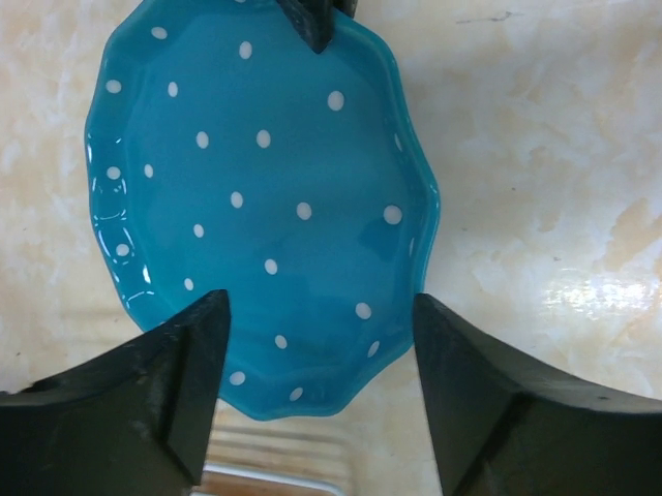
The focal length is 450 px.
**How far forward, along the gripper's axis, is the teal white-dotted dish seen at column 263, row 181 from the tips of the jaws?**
In the gripper's forward direction, the gap from the tips to the teal white-dotted dish seen at column 263, row 181 measures 7.5 cm.

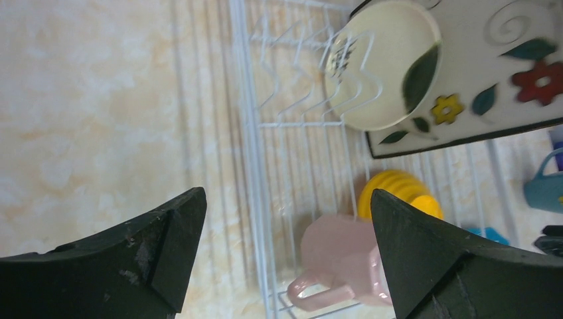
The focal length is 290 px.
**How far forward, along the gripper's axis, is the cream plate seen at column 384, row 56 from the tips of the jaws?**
In the gripper's forward direction, the gap from the tips to the cream plate seen at column 384, row 56 measures 24.1 cm.

